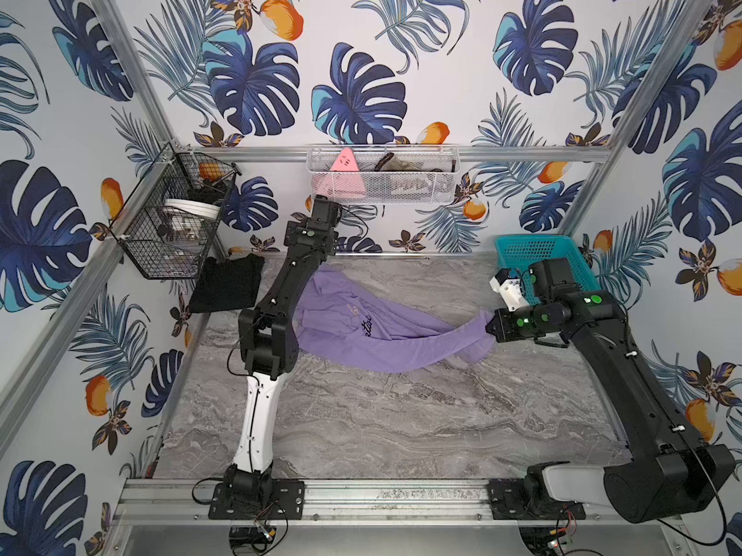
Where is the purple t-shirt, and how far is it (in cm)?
(347, 322), 105.1 cm
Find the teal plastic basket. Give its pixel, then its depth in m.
(519, 253), 1.187 m
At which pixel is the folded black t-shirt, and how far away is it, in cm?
(237, 277), 113.9 cm
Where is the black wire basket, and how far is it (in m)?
(166, 230), 0.945 m
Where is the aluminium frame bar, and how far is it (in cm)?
(391, 154), 91.8 cm
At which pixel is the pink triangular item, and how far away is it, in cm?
(344, 179), 88.3 cm
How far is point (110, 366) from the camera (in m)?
0.74
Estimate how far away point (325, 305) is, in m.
1.10
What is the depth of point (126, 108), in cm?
78.2
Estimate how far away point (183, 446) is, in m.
0.84
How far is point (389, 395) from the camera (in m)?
0.92
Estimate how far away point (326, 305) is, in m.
1.10
